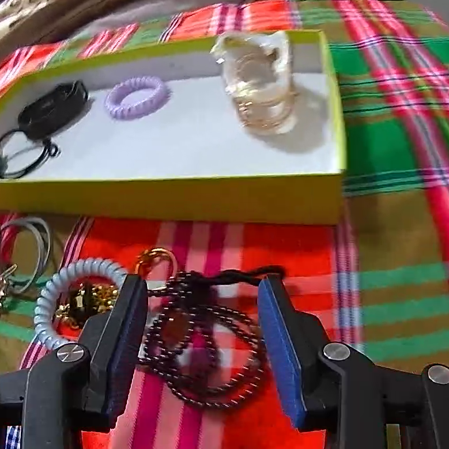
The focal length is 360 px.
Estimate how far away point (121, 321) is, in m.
0.090
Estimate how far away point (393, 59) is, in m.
0.237
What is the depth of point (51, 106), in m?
0.290
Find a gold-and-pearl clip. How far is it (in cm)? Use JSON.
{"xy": [260, 86], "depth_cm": 18.8}
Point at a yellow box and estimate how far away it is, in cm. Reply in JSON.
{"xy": [145, 202], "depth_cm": 16.7}
